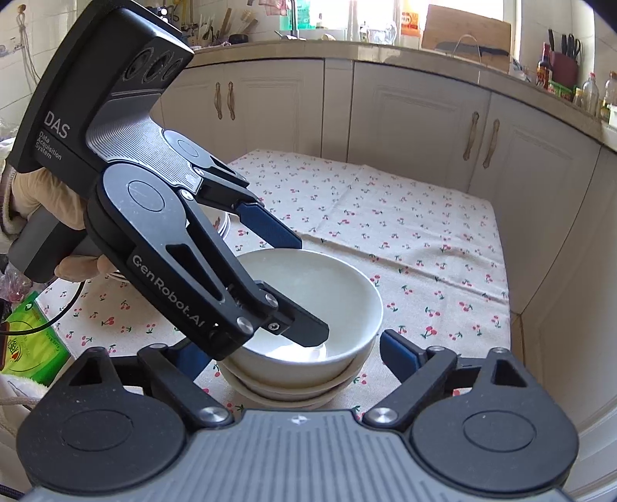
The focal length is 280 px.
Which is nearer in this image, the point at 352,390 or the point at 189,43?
the point at 352,390

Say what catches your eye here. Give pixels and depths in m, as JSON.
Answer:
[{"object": "table", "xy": [444, 232], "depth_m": 0.396}]

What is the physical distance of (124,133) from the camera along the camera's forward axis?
108 millimetres

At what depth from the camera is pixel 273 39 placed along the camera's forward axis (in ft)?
3.512

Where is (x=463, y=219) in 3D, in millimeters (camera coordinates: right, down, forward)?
(282, -79, 429)

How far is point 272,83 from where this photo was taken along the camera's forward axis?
775 mm

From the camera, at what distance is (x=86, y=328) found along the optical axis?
10.08 inches

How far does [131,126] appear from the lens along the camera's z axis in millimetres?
117

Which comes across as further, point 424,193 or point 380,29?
point 380,29

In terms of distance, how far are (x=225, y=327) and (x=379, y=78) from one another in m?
0.794

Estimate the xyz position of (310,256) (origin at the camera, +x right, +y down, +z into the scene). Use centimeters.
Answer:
(0.8, -0.6, 19.9)

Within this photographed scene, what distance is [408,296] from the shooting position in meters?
0.299

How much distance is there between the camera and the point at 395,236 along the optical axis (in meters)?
0.389

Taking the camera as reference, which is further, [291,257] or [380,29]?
[380,29]

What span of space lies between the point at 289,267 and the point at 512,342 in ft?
3.403

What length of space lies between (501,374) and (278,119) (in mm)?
939

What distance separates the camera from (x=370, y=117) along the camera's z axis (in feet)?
2.363

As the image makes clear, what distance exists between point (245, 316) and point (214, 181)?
3.92 inches
